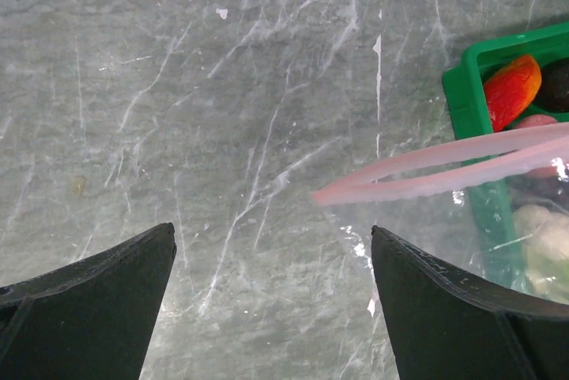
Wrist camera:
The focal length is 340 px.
In this image, how far are the gripper's fingertips from the bag at pixel (503, 203)? Use millimeters. Tell me briefly. I estimate 341 millimetres.
Given the gripper's current pointing direction, how far ahead of the fingertips is the green tray at pixel (461, 82)? Use millimeters. Tell me briefly. Estimated 254 millimetres.
What lateral correction lines the TCP up with the green tray at pixel (461, 82)? Use millimeters. Tell me briefly. Roughly 201 millimetres right for the green tray at pixel (461, 82).
